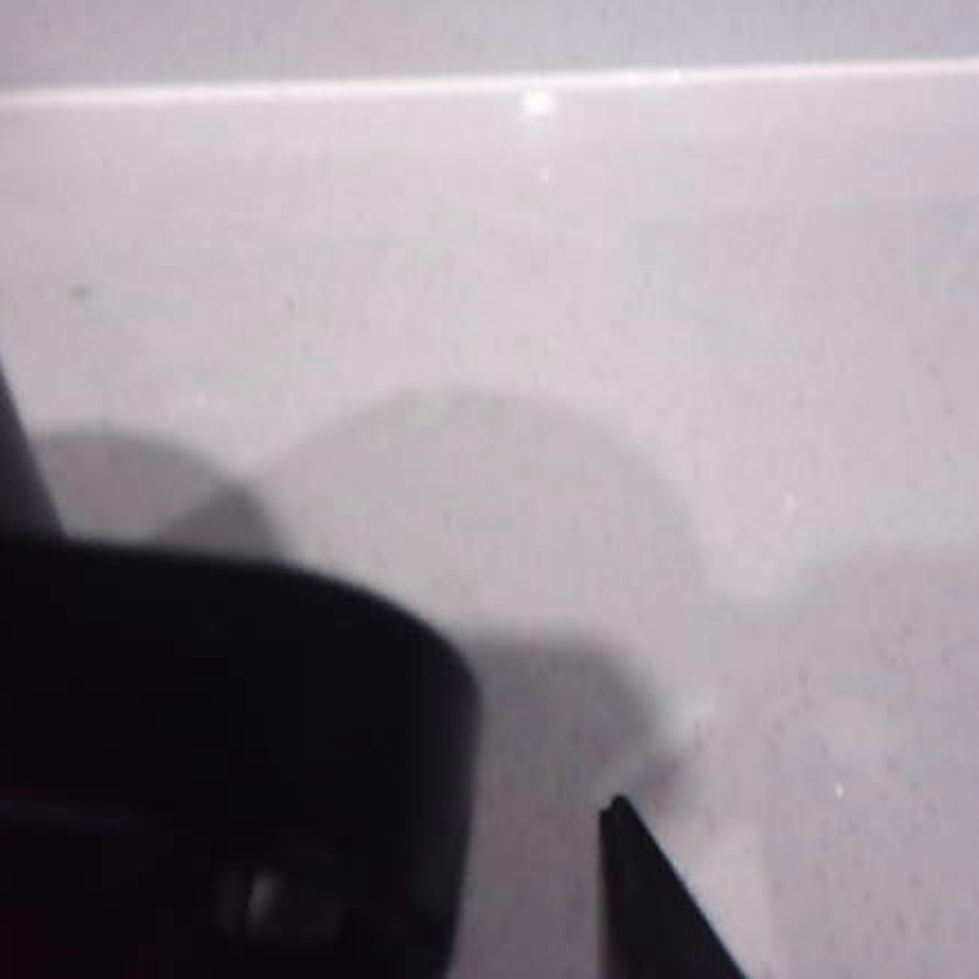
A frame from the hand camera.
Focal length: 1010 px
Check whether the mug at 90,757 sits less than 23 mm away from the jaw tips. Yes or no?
no
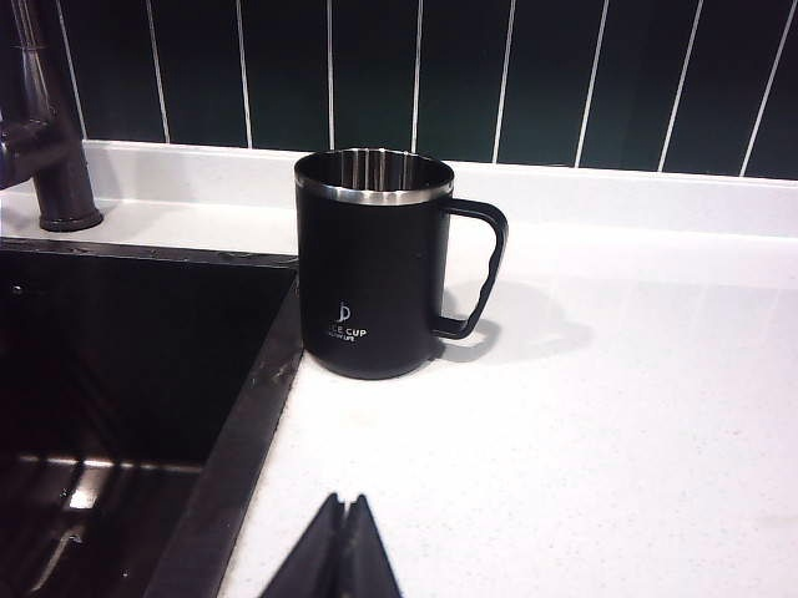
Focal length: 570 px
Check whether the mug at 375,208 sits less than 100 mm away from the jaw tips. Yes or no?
no
